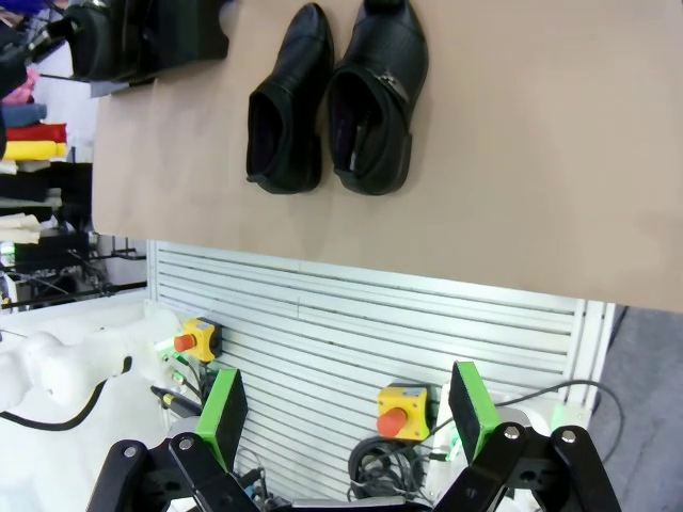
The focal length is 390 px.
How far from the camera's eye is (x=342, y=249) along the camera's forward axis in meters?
0.505

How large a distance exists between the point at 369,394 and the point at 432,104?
0.489m

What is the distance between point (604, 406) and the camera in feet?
3.458

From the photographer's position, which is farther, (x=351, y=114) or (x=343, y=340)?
(x=343, y=340)

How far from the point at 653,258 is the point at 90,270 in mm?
3347

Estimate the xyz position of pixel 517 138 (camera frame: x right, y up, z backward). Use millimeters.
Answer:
(190, 136, -376)

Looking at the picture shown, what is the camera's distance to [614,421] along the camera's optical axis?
103.7 cm

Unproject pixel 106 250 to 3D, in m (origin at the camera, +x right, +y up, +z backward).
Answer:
(-1.769, 0.105, -2.578)

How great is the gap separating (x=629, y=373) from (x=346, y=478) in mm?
976

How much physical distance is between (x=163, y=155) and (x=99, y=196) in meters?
0.318

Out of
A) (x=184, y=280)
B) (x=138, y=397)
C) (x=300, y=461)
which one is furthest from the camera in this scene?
(x=138, y=397)

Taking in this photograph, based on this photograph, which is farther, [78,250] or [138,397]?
[78,250]

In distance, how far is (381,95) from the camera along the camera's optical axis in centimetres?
36.4

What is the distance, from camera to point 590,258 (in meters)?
0.351

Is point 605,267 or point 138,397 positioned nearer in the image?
point 605,267

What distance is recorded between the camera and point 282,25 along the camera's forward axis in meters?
0.509

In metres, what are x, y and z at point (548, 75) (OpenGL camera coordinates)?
(0.225, 0.205, -0.345)

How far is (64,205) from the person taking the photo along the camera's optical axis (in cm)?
167.3

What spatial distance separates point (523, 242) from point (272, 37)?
46.0cm

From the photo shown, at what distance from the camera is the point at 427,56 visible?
40.8cm

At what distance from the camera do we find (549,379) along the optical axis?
50.1 centimetres

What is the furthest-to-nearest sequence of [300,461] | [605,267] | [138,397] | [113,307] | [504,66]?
[113,307] > [138,397] > [300,461] > [504,66] > [605,267]
